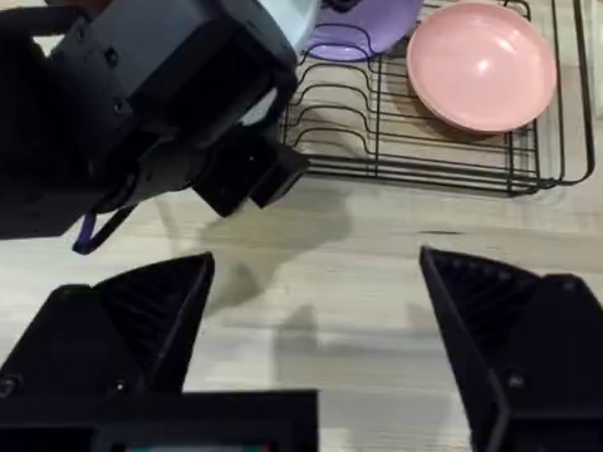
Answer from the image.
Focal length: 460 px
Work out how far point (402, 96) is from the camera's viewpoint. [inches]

Roughly 22.2 inches from the viewpoint.

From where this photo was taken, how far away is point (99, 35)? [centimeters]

Roughly 18.6 centimeters from the viewpoint.

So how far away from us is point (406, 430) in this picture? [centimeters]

Point (406, 430) sits about 47.2 centimeters away.

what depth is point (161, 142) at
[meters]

Approximately 0.211 meters.

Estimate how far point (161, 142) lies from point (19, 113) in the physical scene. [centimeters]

About 5.6 centimeters.

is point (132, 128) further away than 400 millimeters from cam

No.

